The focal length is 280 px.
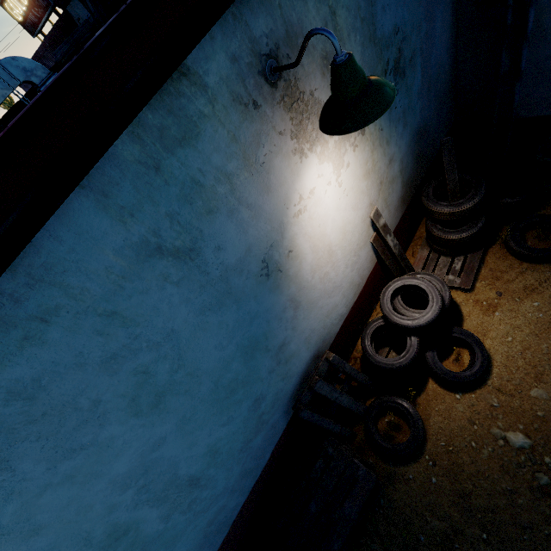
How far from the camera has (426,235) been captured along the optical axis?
4.11 metres

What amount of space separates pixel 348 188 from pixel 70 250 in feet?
7.84

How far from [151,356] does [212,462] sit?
147 centimetres

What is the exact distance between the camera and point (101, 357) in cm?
153

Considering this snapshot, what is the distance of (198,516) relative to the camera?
2650mm

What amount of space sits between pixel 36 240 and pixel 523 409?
454cm

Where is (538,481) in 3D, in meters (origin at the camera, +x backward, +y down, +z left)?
(-2.78, 2.08, -2.66)

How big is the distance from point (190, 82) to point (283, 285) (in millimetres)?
1621

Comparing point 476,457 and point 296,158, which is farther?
point 476,457

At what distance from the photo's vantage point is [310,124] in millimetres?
2137

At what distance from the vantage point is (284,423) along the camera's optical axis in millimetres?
3344

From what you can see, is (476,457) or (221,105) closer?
(221,105)

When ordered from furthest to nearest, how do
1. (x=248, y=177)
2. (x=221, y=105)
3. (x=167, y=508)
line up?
(x=167, y=508) → (x=248, y=177) → (x=221, y=105)

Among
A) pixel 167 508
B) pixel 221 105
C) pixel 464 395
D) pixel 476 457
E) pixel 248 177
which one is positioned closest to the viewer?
pixel 221 105

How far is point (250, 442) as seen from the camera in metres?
2.93

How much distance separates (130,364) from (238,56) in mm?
1910

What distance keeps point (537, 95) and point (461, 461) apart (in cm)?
466

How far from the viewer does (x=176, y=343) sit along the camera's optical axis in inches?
73.3

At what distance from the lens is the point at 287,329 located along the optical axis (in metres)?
2.78

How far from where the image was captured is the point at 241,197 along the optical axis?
1.88 meters

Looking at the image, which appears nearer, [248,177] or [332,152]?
[248,177]

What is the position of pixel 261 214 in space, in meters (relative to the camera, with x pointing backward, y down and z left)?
(-2.06, -0.45, 0.11)

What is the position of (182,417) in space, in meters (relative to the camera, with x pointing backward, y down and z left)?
(-2.11, 1.09, 0.71)
